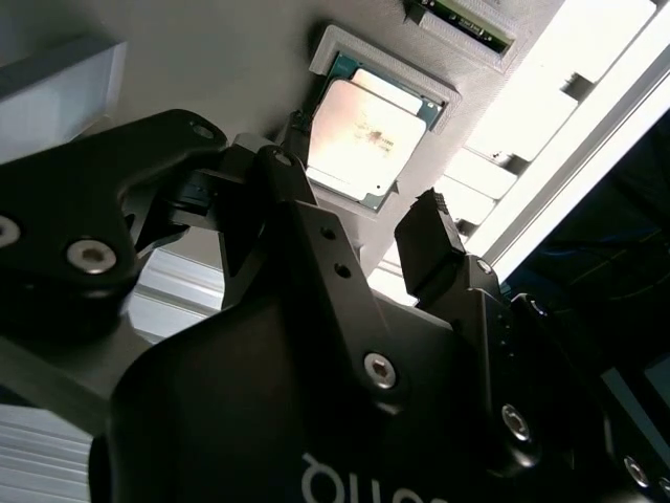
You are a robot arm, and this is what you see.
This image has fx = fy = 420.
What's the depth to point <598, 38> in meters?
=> 0.16 m
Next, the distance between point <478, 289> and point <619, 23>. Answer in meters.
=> 0.13 m
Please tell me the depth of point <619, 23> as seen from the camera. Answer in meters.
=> 0.16 m
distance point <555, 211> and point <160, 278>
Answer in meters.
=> 0.22 m
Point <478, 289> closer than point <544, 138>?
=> yes
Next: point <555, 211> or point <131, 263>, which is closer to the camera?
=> point <131, 263>
